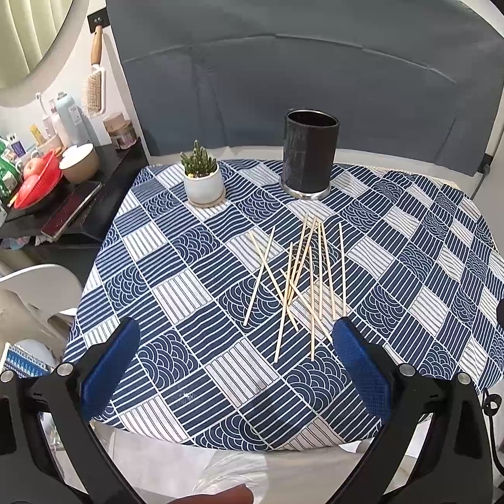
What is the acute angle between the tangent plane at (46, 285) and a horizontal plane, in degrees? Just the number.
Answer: 80
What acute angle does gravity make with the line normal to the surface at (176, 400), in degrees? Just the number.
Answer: 0
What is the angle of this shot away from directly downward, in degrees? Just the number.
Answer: 37
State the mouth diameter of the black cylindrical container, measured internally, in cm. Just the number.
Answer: 9.5
